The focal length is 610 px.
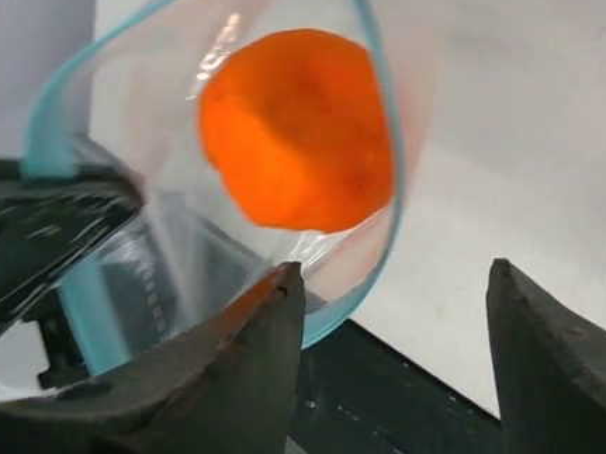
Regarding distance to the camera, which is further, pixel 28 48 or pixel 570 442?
pixel 28 48

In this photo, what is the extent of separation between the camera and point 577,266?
302mm

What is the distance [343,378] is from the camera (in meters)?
0.454

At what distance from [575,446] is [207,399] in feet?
0.147

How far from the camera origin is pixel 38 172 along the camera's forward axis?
0.183m

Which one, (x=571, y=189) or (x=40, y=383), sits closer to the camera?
(x=571, y=189)

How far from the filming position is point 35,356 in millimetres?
468

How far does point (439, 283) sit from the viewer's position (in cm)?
37.2

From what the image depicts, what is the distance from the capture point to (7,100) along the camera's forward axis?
2.257ft

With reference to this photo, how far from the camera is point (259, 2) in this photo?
45.5cm

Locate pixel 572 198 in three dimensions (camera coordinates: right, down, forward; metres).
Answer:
(0.140, -0.015, 0.298)

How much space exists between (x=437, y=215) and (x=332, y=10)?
0.156m

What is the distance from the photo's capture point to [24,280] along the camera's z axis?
0.192 metres

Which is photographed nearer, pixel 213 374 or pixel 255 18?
pixel 213 374

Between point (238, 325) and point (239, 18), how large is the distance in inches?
16.31

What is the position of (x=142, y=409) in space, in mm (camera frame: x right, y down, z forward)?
(-16, 19, 67)

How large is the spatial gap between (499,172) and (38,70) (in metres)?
0.550

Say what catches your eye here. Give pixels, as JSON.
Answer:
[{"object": "ball", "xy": [295, 128]}]
